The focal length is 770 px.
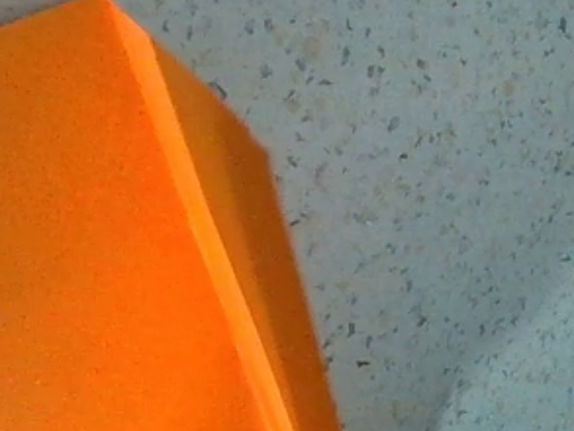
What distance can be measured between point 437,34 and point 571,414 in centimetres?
14.5

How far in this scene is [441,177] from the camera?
0.18 metres

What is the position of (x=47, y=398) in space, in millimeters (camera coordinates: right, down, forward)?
(-38, 30, 123)

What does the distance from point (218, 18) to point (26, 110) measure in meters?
0.04

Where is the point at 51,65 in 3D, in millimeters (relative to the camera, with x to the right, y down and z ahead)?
(-34, -22, 117)

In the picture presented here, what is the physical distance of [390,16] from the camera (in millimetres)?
162

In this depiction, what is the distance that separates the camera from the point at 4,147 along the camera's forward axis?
11.4 cm

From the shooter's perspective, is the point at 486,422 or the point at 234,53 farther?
the point at 486,422

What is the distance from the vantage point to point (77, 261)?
0.12m

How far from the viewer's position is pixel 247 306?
0.14m

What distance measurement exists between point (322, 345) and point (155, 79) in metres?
0.07

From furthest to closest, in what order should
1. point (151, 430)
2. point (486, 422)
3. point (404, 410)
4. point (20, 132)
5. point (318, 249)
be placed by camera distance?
point (486, 422)
point (404, 410)
point (318, 249)
point (151, 430)
point (20, 132)

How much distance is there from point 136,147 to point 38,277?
1.01 inches

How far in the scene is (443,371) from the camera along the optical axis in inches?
7.71

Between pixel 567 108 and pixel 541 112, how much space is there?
1.2cm

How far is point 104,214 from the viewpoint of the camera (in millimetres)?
125

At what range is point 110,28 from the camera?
0.401 feet

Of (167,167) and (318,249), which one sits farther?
(318,249)

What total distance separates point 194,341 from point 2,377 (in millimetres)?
33

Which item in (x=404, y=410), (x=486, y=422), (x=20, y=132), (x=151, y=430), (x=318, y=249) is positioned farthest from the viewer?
(x=486, y=422)

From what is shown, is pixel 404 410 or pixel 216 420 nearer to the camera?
pixel 216 420

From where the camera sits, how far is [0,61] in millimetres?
113

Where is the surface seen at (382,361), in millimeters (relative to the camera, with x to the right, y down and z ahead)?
(23, 35, 179)
